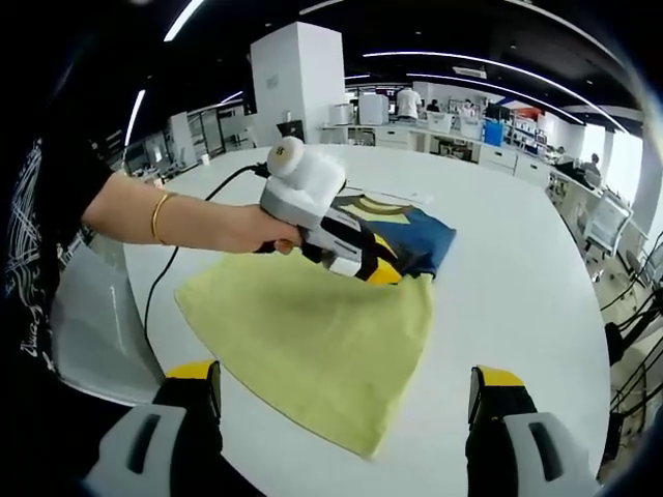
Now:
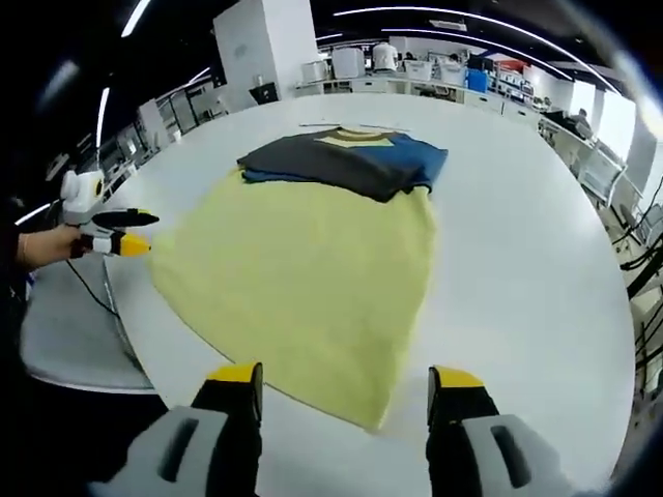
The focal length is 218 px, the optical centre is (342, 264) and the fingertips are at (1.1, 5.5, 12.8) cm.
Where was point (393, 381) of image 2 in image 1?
[385, 426]
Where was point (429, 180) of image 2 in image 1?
[434, 267]
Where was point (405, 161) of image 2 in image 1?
[416, 242]
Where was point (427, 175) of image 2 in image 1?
[433, 261]
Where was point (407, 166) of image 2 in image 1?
[417, 248]
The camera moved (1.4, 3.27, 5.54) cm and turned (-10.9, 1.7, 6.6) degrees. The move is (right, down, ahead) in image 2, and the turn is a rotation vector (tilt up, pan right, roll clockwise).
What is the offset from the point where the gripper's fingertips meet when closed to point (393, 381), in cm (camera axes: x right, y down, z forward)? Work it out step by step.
Match in image 1: (385, 426)
Lens distortion: too large to triangulate
Depth: about 11.9 cm
Right of the camera: about 3.2 cm
Down from the camera: about 7.2 cm
Offset = (right, down, depth) - fingertips = (3.2, 7.2, 11.9) - (1.1, 5.5, 12.8) = (2.1, 1.7, -0.9) cm
Between the fingers? maybe
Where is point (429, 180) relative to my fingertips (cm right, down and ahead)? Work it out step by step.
Match in image 1: (434, 267)
Lens distortion: too large to triangulate
Depth: about 23.1 cm
Right of the camera: about 10.3 cm
Down from the camera: about -10.0 cm
Offset = (right, down, depth) - fingertips = (10.3, -10.0, 23.1) - (1.1, 5.5, 12.8) = (9.2, -15.5, 10.3) cm
Between the fingers? no
